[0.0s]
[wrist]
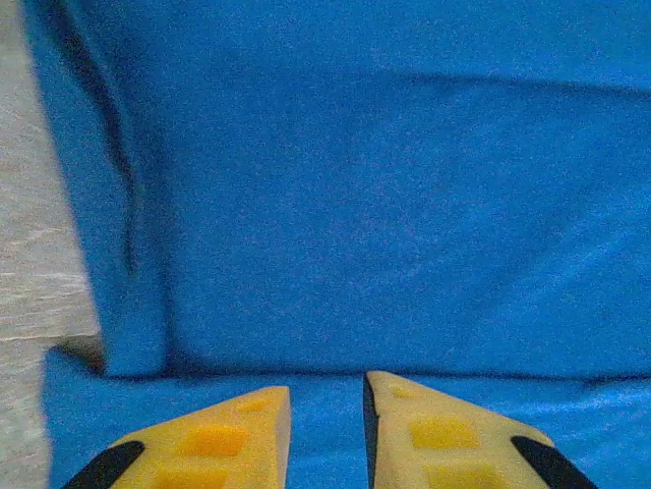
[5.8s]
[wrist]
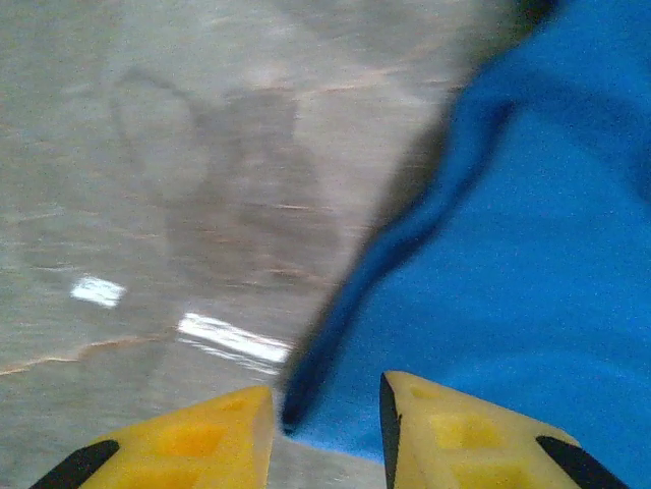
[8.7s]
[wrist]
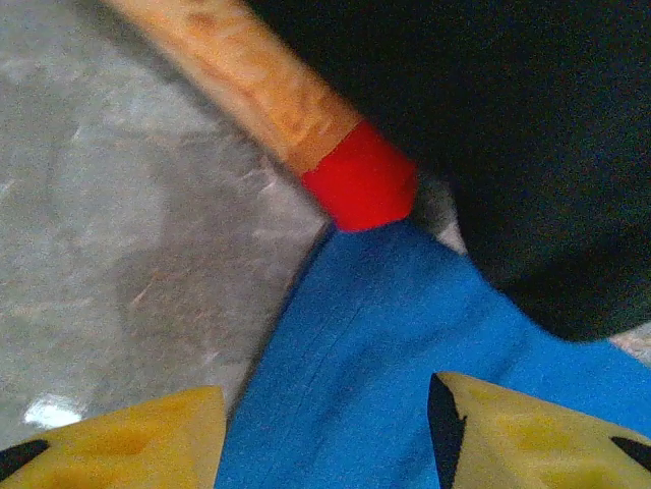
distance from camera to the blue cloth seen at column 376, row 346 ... 5.0 inches
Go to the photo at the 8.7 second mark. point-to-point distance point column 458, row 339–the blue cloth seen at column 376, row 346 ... 1.2 inches
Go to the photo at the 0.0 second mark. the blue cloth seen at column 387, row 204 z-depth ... 6.3 inches
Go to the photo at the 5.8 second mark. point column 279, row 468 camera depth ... 6.2 inches
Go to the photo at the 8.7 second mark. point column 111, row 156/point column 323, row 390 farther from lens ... Point column 323, row 390
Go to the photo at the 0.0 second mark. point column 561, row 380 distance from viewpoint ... 7.5 inches
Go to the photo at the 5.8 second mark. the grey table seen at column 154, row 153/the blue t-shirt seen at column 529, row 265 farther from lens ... The blue t-shirt
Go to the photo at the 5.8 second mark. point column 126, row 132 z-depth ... 4.6 inches
